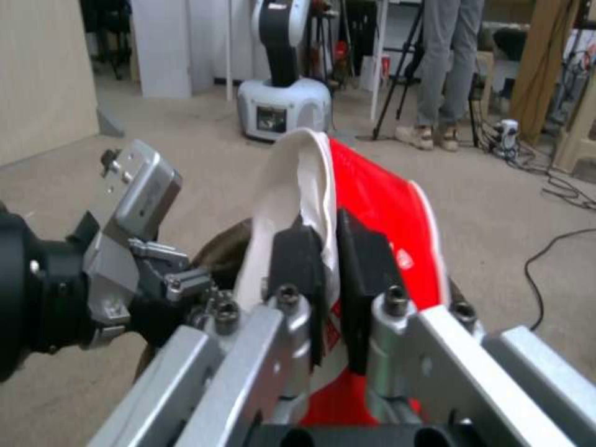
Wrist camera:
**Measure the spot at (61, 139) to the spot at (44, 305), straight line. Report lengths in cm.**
Around 144.0 cm.

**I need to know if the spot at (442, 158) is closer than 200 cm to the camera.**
Yep.

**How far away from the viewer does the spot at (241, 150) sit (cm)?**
Around 150.0 cm.

